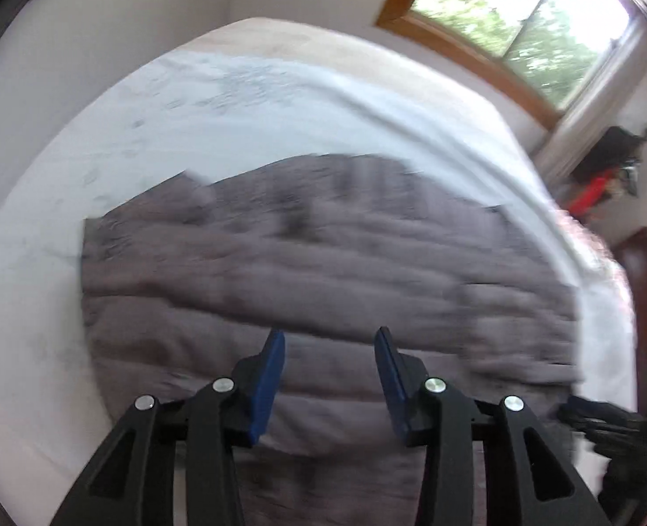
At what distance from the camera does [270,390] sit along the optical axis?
0.086m

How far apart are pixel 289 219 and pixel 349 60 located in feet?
1.827

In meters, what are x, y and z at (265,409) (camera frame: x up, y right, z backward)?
(-0.046, -0.019, -0.077)

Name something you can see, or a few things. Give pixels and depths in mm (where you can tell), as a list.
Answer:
- bed sheet (197, 125): 281 mm
- window (528, 28)

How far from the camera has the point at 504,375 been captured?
198 mm

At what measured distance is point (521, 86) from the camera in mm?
1119

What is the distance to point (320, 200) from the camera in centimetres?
24.6

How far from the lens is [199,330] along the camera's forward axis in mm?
159

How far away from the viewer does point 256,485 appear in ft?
0.396

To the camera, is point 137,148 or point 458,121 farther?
point 458,121

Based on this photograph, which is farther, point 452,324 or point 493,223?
point 493,223

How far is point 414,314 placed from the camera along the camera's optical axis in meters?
0.208

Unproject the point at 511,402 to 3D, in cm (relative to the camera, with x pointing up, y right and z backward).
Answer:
(-4.2, 5.7, -6.0)

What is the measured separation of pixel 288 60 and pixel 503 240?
0.516 meters

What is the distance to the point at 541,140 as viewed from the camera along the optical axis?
1344 millimetres

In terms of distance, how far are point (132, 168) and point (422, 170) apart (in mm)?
355

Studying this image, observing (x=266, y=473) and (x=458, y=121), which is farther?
(x=458, y=121)

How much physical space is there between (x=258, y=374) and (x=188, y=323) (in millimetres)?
102
